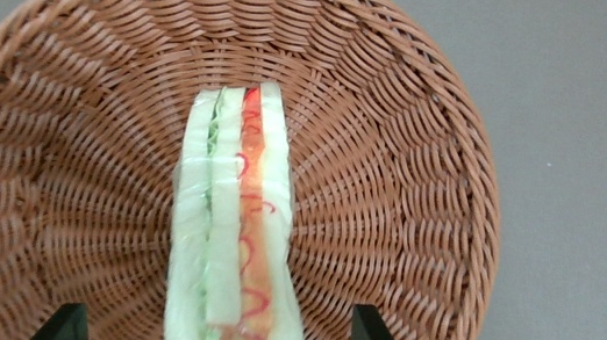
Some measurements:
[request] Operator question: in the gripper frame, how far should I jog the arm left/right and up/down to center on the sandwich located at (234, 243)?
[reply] Right 0.4 cm, up 2.2 cm
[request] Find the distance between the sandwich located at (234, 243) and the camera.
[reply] About 17.2 cm
